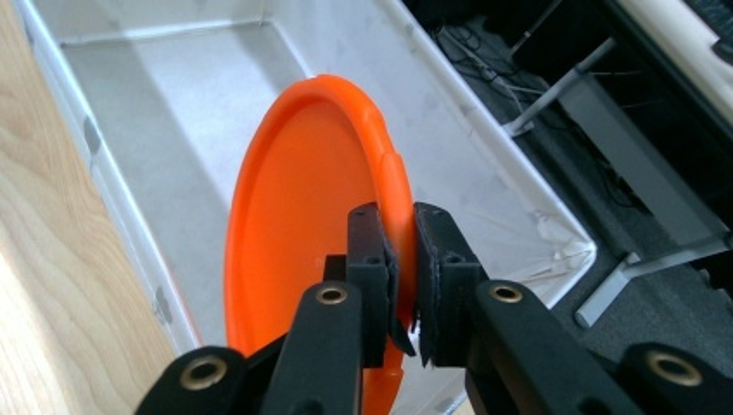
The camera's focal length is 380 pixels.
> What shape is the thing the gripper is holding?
It is round and shallow with a raised, scalloped rim, seen at an angle.
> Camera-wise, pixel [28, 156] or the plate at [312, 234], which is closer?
the plate at [312, 234]
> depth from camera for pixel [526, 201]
approx. 32.5 cm
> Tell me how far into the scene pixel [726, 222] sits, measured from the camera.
approx. 127.7 cm
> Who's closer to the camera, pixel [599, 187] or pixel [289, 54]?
pixel [289, 54]
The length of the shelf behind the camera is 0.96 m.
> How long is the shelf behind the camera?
The shelf behind the camera is 0.96 m long.
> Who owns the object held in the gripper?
I can't tell from the photo who owns it.
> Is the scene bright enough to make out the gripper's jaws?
Yes, there is enough light to see the dark jaws clearly.
